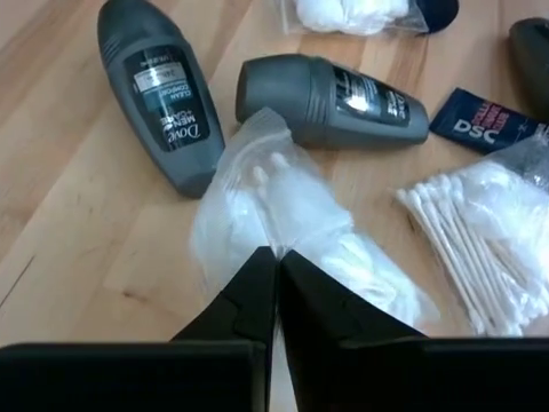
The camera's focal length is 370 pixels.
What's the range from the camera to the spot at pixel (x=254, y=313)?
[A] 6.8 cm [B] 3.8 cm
[A]
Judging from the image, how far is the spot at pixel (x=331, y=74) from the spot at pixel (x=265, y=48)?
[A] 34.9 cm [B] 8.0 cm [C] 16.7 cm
[B]
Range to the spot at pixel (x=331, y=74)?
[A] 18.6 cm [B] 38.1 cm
[A]
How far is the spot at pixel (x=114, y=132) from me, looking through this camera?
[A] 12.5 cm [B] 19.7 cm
[B]
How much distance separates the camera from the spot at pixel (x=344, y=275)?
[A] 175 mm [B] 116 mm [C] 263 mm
[B]
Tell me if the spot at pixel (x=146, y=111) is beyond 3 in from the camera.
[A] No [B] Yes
[B]
